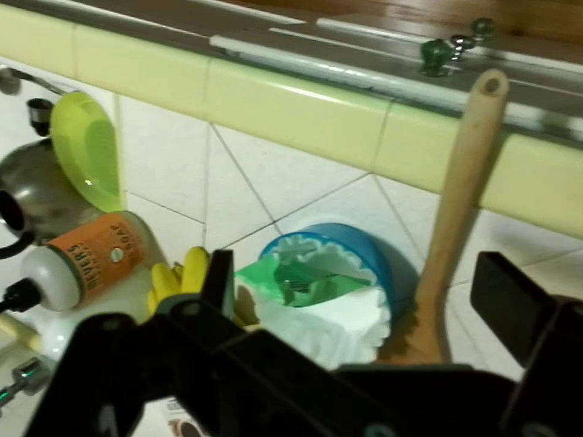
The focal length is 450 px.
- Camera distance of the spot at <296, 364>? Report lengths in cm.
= 8.8
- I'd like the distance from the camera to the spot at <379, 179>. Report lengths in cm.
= 34.4
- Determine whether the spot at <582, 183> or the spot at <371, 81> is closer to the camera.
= spot at <582, 183>
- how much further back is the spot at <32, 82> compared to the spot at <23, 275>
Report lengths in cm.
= 30.7
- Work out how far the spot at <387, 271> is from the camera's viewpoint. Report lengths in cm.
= 34.5
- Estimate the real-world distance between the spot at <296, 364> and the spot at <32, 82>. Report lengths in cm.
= 79.1
